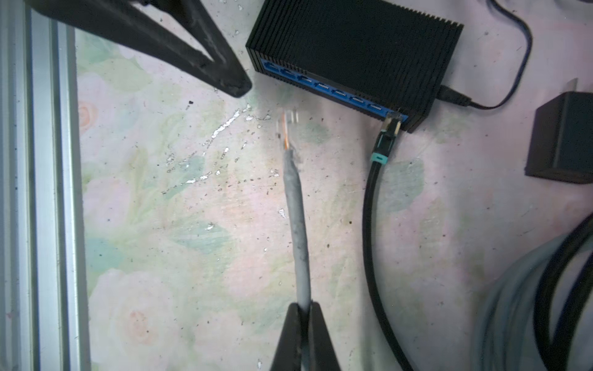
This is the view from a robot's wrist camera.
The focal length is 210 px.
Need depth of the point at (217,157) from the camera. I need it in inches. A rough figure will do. 7 in
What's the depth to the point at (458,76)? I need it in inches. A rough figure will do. 7 in
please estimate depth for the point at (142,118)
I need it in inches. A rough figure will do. 8 in
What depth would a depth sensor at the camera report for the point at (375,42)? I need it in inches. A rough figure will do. 6 in
